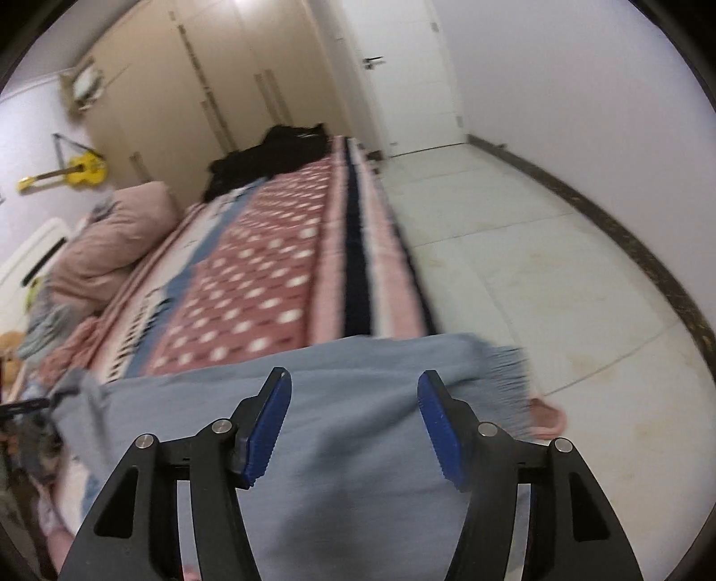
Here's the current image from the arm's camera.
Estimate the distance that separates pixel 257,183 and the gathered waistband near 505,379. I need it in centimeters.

98.5cm

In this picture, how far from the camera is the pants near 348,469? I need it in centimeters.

14.3cm

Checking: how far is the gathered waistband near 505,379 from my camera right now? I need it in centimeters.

17.5cm

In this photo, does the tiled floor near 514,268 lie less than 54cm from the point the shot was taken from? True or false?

false

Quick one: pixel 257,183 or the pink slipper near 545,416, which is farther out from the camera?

pixel 257,183

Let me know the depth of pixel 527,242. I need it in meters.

0.999m

